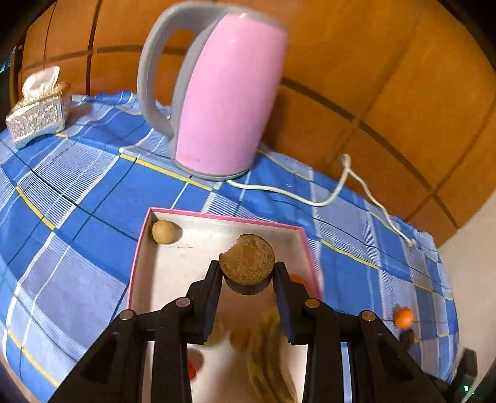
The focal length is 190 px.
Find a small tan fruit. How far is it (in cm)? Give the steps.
Pixel: (166, 232)
Edges: (165, 220), (165, 244)
Size in the image = 244 − 220 = 24 px
True size ≈ 2.5 cm
Distance from the camera = focal length × true size ÷ size in the image = 190 × 2.5 ÷ 24 = 19.8 cm
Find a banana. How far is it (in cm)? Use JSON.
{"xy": [269, 347], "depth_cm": 12.4}
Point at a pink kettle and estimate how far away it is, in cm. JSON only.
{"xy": [223, 99], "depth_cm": 18.9}
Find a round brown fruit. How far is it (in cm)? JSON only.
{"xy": [248, 260], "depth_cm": 10.5}
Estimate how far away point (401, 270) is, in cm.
33.3
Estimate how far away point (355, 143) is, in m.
0.38
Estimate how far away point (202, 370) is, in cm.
12.7
